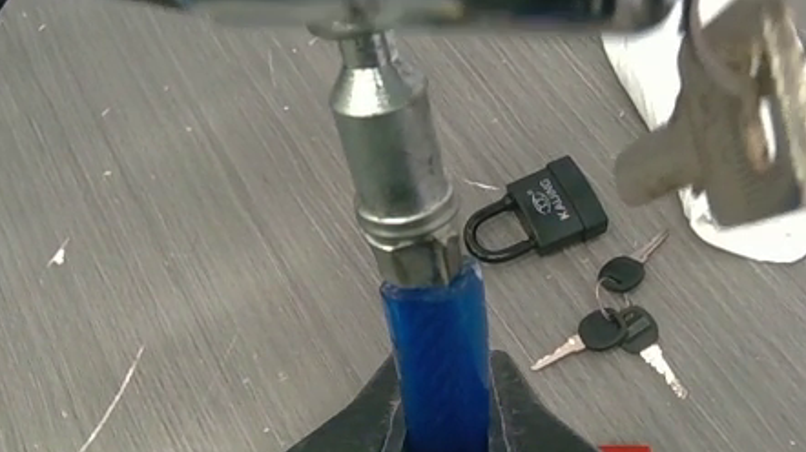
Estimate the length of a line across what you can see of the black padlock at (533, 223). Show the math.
Actual span ≈ 5.2 cm
Endpoints: (513, 183), (548, 253)
Span in pixels = √((548 − 513)² + (253 − 183)²) = 78 px
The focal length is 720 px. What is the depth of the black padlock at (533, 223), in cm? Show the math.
Distance from the camera = focal length × actual span / span in pixels = 720 × 5.2 / 78 = 48.0 cm
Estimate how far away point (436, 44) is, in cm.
55.7
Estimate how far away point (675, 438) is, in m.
0.42
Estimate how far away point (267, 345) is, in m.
0.46
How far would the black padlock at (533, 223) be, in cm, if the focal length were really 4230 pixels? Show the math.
Distance from the camera = focal length × actual span / span in pixels = 4230 × 5.2 / 78 = 282.0 cm
